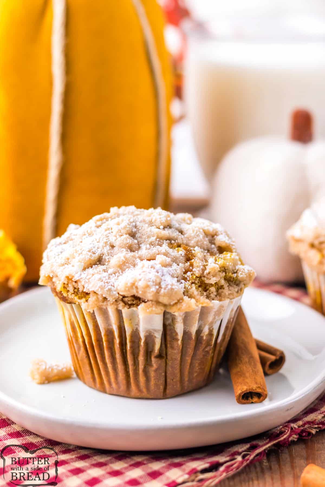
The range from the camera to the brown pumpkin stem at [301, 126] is 0.438 m.
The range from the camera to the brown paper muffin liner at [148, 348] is 0.295 m.
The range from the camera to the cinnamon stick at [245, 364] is 0.307 m.
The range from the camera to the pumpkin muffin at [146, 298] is 0.281 m.
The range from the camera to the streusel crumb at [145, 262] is 0.290 m.
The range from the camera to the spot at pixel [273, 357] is 0.317 m.
